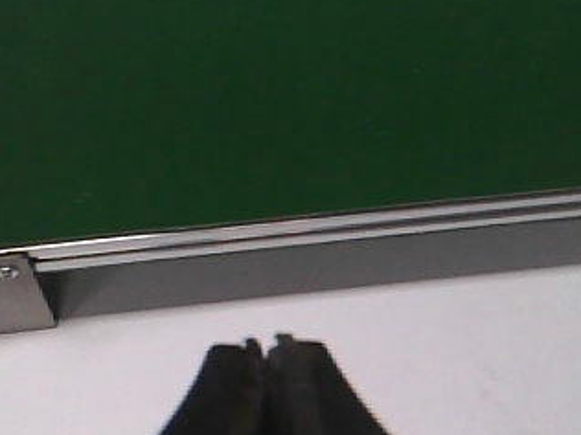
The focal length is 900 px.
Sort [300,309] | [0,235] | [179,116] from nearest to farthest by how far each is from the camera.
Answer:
[0,235] → [179,116] → [300,309]

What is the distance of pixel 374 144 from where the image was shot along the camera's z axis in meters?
0.366

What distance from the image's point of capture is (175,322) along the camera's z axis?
401 millimetres

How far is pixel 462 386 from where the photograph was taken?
392mm

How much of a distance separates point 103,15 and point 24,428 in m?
0.180

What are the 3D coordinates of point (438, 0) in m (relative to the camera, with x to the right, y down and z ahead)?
(0.066, -0.097, 0.405)

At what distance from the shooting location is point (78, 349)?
1.289 feet

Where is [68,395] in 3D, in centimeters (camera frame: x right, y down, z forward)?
(-9.4, 7.6, 38.3)

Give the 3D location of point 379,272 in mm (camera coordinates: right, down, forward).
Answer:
(41, 25, 418)

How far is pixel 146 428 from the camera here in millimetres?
378

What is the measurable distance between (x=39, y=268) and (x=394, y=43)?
0.583ft

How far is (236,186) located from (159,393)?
0.099m

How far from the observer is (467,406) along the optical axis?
0.388m

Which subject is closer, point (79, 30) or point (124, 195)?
point (124, 195)

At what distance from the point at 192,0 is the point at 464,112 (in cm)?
13.0

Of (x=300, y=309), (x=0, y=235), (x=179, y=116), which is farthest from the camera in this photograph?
(x=300, y=309)

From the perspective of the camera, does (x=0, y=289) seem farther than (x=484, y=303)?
No

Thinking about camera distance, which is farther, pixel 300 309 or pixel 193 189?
pixel 300 309

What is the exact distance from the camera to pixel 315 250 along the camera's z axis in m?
0.422

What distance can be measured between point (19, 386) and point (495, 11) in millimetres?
264

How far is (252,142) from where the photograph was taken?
1.196 ft

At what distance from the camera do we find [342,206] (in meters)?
0.351

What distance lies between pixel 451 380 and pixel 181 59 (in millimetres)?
181
